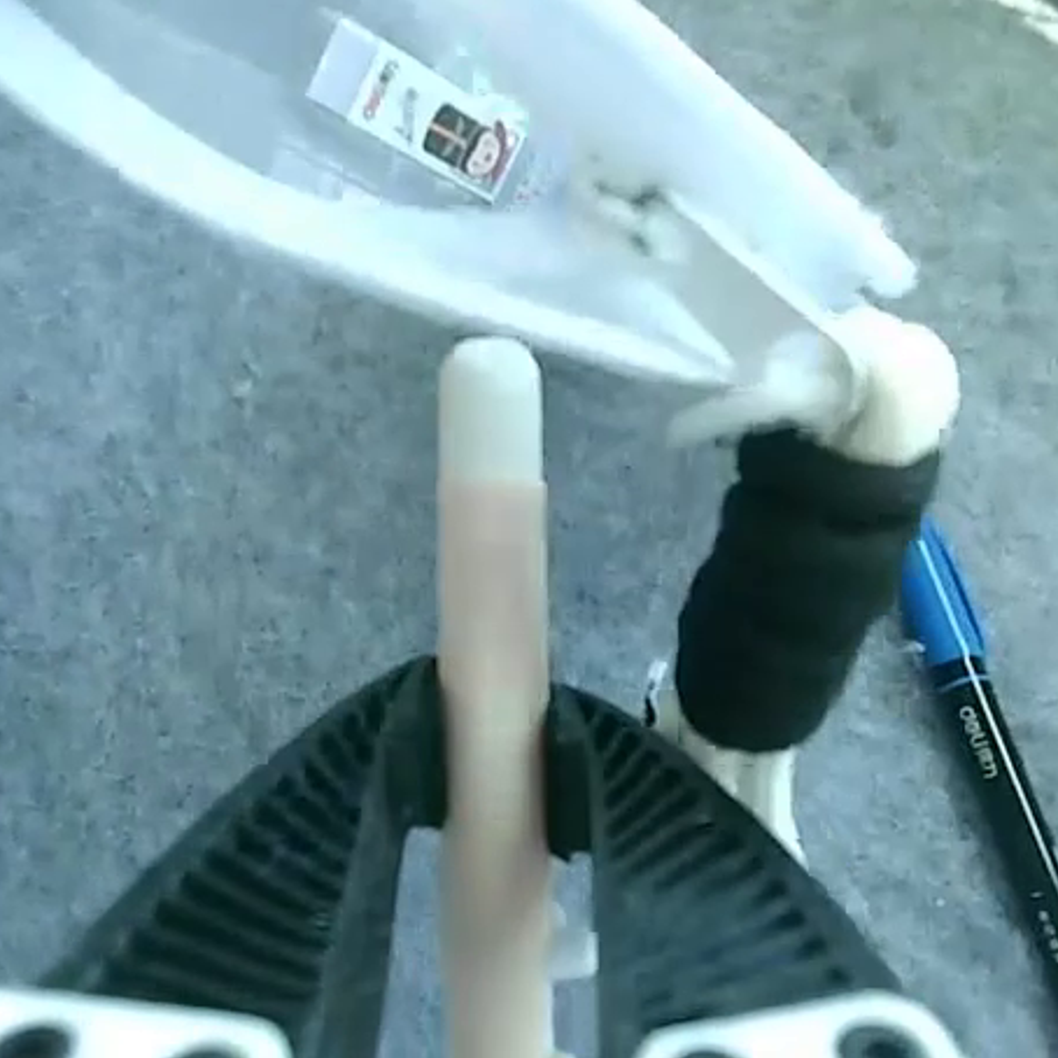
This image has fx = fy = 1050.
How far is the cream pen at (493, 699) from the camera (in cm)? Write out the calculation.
Actual size ≈ 1.2 cm
Opposite edges: (444, 700), (546, 699)
Apparent size = sqrt((546 - 444)^2 + (700 - 699)^2) = 102 px
Distance = focal length * actual size / apparent size = 1050 * 1.2 / 102 = 12.4 cm
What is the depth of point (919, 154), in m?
0.30
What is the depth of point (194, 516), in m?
0.25
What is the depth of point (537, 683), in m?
0.13
